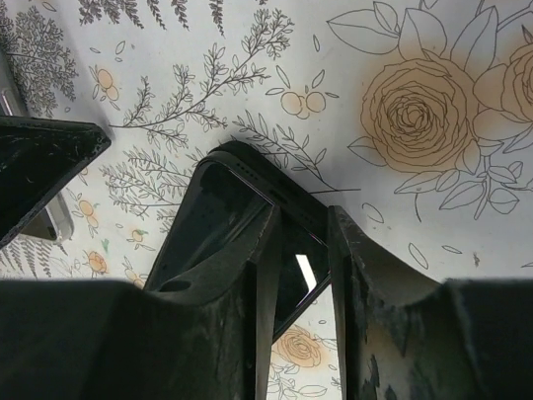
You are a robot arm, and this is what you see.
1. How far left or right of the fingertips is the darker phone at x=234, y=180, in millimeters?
Left by 29 mm
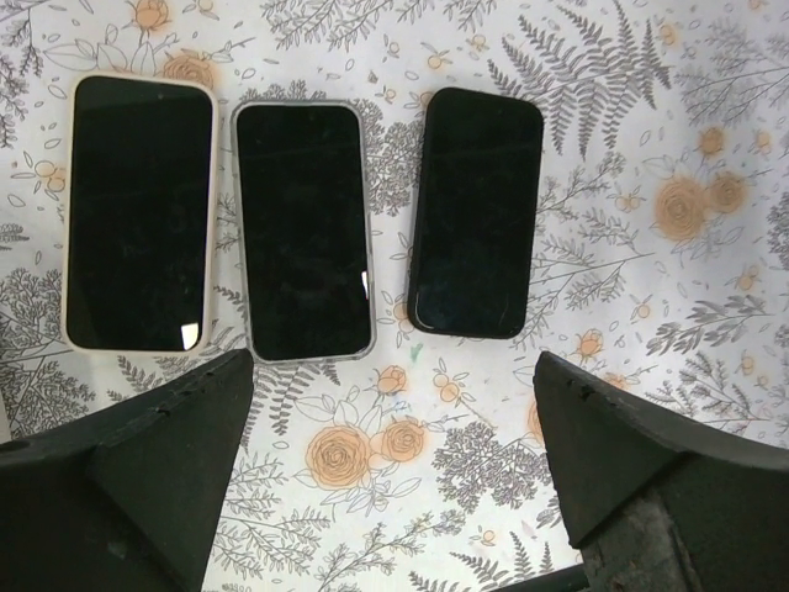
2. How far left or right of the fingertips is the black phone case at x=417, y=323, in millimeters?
Right by 14 mm
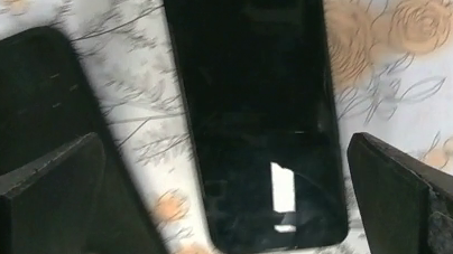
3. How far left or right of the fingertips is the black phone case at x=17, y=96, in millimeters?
Left by 105 mm
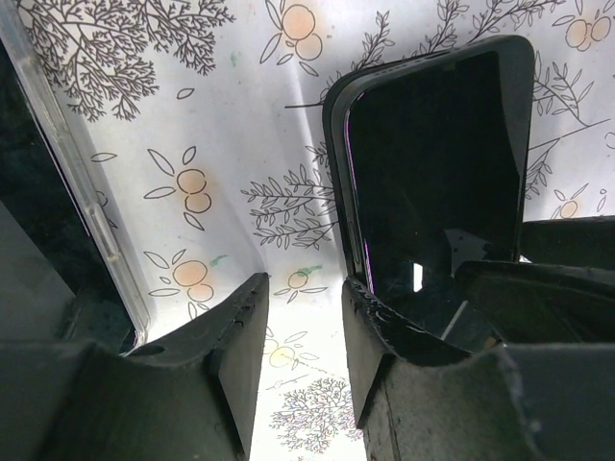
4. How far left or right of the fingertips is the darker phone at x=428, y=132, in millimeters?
Right by 40 mm
